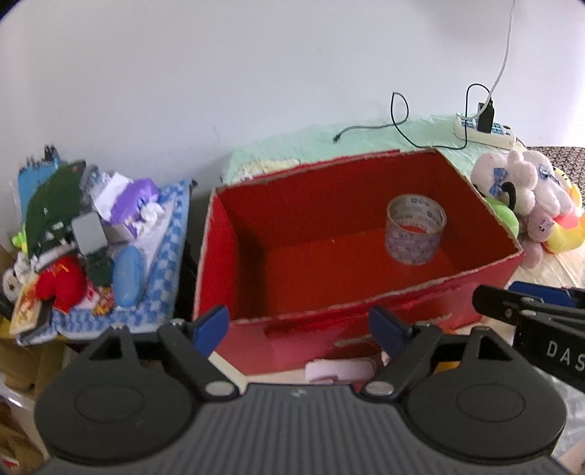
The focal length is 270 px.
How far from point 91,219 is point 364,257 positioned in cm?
52.6

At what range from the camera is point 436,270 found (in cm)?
33.4

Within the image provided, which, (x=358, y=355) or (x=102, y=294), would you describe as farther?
(x=102, y=294)

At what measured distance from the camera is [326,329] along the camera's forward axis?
0.21 m

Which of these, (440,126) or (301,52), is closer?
(301,52)

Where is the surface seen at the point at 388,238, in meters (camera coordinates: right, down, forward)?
(0.116, -0.006, 0.355)

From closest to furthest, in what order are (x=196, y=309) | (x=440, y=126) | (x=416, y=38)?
1. (x=196, y=309)
2. (x=416, y=38)
3. (x=440, y=126)

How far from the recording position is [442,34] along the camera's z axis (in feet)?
1.54

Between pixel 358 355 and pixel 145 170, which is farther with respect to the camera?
pixel 145 170

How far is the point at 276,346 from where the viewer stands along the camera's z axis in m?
0.22

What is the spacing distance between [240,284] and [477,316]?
0.29 m

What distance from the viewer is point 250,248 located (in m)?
0.40

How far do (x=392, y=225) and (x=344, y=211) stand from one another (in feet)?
0.24

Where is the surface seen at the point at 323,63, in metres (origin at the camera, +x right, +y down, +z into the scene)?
(0.050, -0.425, 0.541)

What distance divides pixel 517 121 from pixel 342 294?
0.90 meters

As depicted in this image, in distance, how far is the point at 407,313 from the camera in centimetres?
21.0

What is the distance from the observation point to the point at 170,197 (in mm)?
595

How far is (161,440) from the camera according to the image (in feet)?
0.13

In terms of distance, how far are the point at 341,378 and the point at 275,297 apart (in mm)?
144

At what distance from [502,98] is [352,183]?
72.7cm

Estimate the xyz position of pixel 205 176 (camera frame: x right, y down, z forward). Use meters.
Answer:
(-0.276, -0.192, 0.731)

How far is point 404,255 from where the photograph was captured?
343 mm

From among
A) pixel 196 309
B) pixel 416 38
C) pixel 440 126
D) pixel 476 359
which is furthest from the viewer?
pixel 440 126
